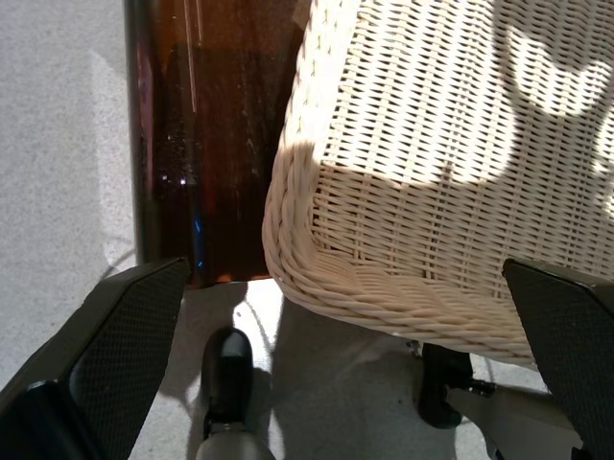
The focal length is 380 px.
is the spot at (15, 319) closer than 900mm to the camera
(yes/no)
yes
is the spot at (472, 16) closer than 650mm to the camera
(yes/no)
yes
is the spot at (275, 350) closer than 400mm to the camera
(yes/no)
no
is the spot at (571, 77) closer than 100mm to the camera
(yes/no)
no
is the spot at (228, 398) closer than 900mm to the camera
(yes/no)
yes
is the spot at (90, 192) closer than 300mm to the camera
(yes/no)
no
